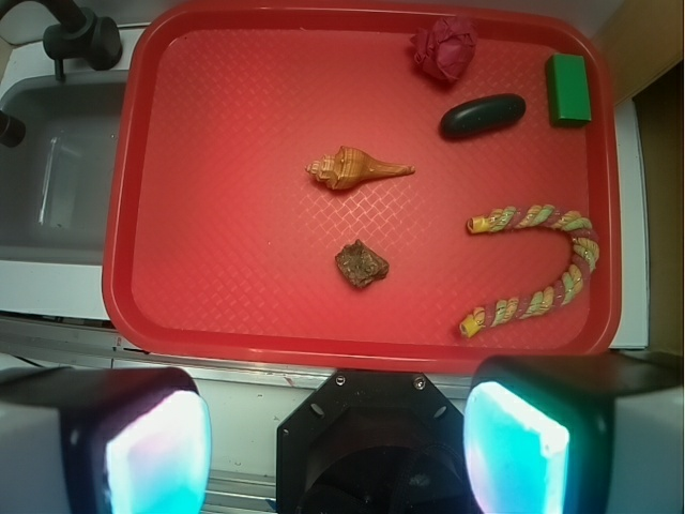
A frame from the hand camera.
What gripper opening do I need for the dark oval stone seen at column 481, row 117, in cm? 2.7 cm.
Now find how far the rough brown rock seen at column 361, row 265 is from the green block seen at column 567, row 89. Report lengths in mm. 229 mm.
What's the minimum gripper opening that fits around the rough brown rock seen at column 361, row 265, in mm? 35 mm.
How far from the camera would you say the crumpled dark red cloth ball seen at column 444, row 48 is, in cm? 26.3 cm.
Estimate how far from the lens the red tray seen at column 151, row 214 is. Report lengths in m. 0.293 m.
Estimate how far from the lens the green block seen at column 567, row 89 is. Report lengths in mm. 278 mm.
